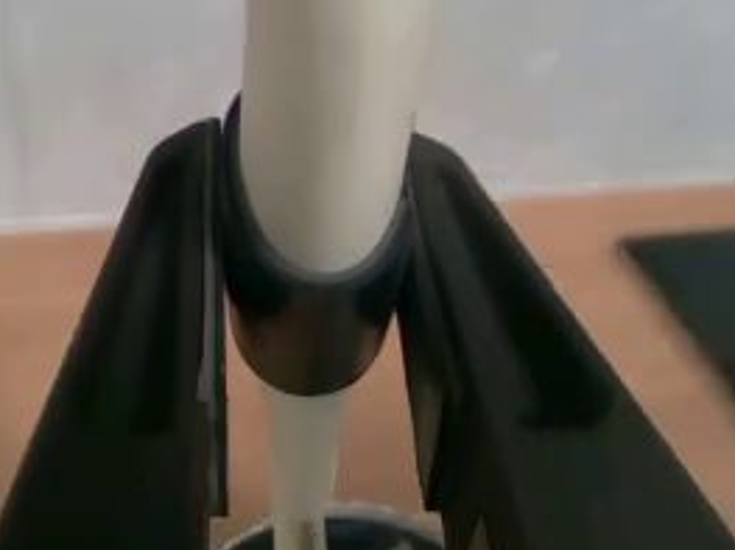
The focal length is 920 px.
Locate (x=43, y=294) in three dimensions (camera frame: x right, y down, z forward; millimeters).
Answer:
(-246, 15, 676)

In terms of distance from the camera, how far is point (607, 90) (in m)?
0.870

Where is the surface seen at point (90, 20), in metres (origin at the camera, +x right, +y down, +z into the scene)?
(-0.208, -0.191, 0.661)

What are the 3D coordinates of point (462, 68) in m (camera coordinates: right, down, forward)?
(0.080, -0.178, 0.799)

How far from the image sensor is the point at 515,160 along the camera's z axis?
0.894 m

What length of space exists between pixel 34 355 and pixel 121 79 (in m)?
0.228

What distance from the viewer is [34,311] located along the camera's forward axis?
66.0 centimetres

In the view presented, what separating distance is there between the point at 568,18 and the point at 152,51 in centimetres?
35.4

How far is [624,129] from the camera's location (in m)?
0.913

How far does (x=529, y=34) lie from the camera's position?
79.5cm

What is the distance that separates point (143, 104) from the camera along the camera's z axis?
28.57 inches

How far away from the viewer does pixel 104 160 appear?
75.2 centimetres

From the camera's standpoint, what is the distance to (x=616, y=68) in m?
0.854

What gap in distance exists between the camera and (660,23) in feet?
2.735
